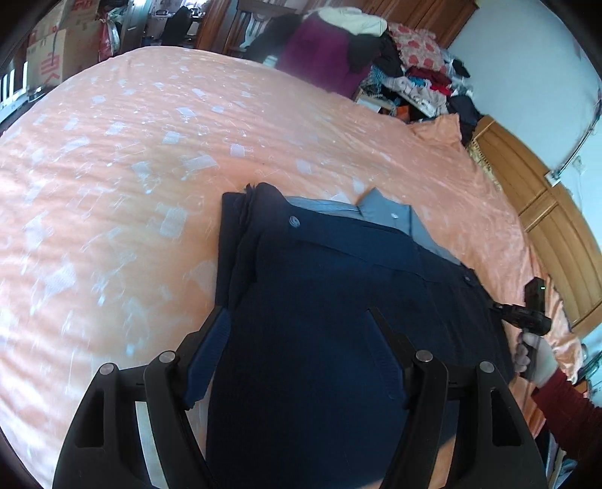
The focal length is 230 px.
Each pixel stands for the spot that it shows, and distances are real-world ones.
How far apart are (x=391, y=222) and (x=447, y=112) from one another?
4.305 ft

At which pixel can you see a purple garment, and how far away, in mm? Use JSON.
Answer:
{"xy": [320, 56], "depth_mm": 976}

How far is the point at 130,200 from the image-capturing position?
0.638 ft

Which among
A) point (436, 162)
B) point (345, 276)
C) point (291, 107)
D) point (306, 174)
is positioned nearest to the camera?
point (345, 276)

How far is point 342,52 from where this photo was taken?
3.167 ft

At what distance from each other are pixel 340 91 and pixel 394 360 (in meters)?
1.49

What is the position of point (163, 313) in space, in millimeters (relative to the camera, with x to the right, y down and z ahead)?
(-105, 49, 155)

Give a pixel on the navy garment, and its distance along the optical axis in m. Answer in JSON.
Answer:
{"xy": [324, 301], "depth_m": 0.209}

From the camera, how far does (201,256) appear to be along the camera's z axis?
0.20m

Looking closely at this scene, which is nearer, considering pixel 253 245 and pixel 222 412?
pixel 222 412

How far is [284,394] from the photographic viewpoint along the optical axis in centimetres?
14.4

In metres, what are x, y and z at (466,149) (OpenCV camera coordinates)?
(1.082, -0.656, 1.113)

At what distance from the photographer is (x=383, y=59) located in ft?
3.34

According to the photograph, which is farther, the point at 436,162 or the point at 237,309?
the point at 436,162

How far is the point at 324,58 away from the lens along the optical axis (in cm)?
98.5

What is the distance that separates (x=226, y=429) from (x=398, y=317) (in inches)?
8.02

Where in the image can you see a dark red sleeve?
(572, 414)

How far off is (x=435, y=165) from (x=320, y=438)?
3.295 ft

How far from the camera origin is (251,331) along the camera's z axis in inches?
6.53

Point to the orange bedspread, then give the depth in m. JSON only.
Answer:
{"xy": [113, 188], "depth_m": 0.191}

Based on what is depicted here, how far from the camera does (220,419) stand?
0.12 metres
